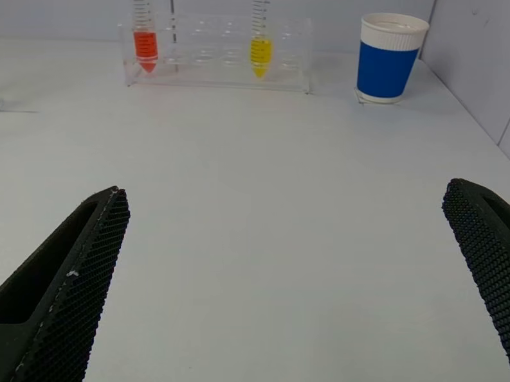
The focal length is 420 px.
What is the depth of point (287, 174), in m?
0.386
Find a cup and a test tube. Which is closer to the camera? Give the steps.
Cup: at (392, 36), depth ≈ 46.1 cm
Test tube: at (260, 40), depth ≈ 51.4 cm
Depths: 46.1 < 51.4
Answer: cup
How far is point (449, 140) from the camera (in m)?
0.454
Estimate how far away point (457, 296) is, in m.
0.279
